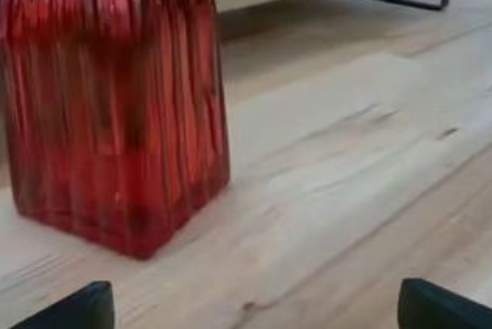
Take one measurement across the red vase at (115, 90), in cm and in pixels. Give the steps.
Real size ≈ 6.0 cm
Edge pixels: (5, 101), (220, 80)
Apparent size = √((220 - 5)² + (101 - 80)²) = 216 px
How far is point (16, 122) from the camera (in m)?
0.14
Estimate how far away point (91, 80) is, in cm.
12.4
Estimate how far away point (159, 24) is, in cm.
12.2
